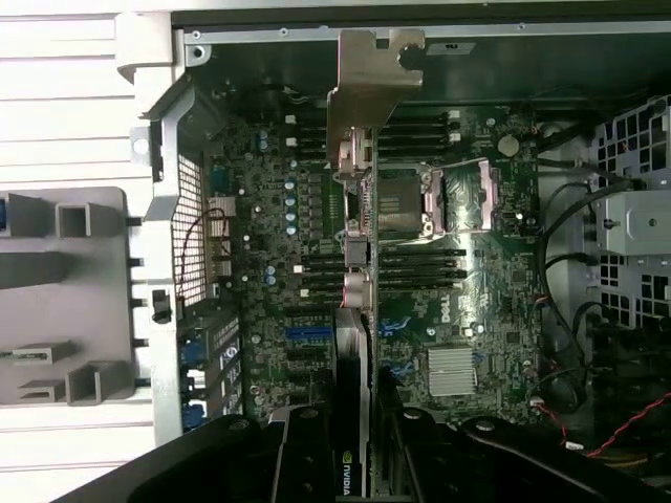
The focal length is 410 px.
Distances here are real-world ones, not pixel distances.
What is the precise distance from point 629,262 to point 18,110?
1.931 feet

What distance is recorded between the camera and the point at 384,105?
0.411 feet

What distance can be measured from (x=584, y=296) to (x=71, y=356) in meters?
0.506

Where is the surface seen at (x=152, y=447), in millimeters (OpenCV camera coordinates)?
(-181, 191, 407)

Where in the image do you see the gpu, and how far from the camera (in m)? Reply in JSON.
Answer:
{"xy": [355, 356], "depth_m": 0.135}

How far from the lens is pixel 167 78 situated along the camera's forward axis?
0.772 ft

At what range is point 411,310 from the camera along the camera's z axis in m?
0.388

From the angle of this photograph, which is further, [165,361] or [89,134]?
[89,134]

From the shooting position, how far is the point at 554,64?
0.296m

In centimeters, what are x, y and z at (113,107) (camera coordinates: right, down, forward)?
(-21.6, -14.5, 39.9)

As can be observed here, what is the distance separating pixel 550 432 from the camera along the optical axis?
386 millimetres

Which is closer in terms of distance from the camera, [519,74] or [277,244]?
[519,74]

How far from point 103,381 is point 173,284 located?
0.199 m

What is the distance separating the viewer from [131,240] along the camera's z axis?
404mm

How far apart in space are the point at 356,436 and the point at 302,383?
26.9cm

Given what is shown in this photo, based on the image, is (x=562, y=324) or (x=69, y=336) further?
(x=69, y=336)

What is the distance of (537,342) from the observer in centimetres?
39.0

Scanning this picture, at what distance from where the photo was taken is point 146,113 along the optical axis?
239 mm
